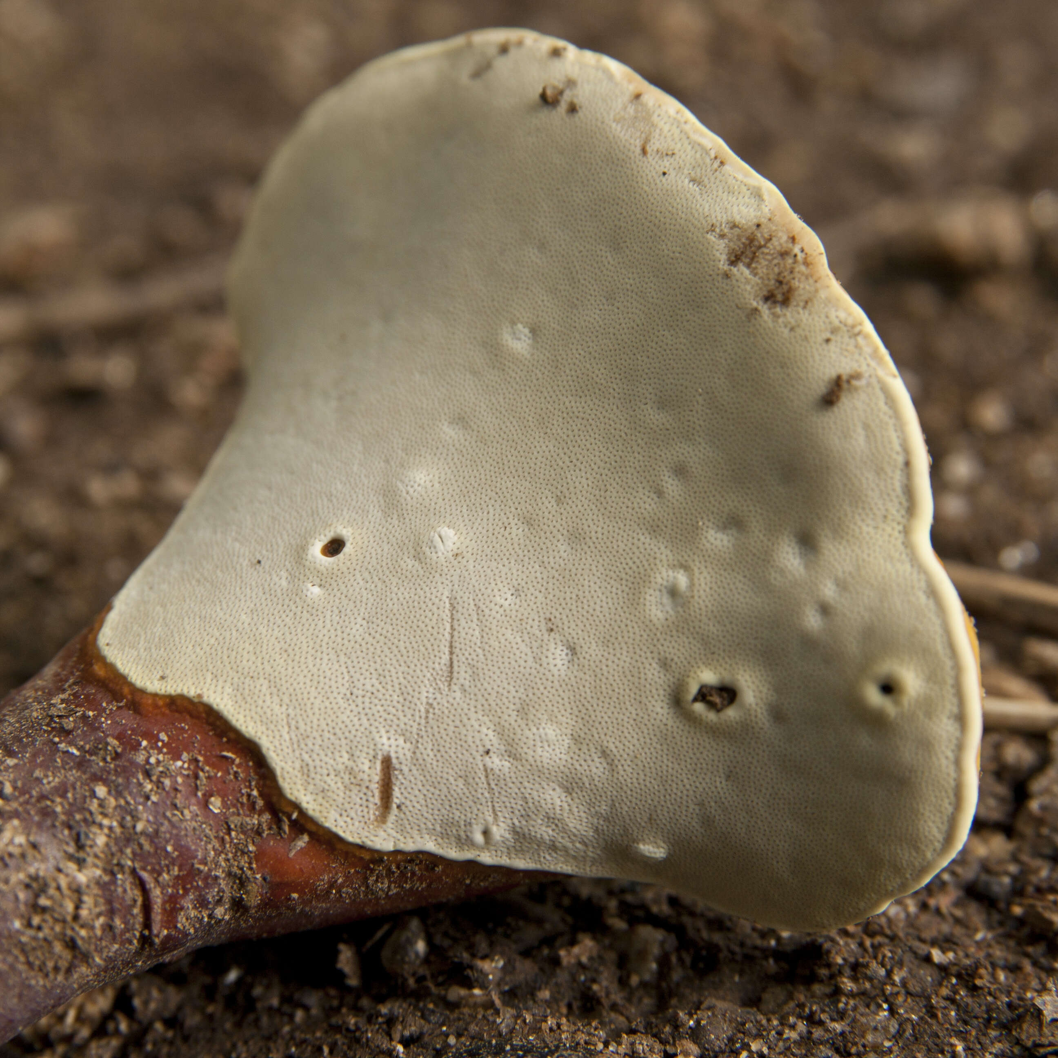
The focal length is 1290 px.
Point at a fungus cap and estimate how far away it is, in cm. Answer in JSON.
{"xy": [569, 507], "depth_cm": 8.3}
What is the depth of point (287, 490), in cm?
8.9
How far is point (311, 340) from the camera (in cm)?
9.5
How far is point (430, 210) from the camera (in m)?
0.09
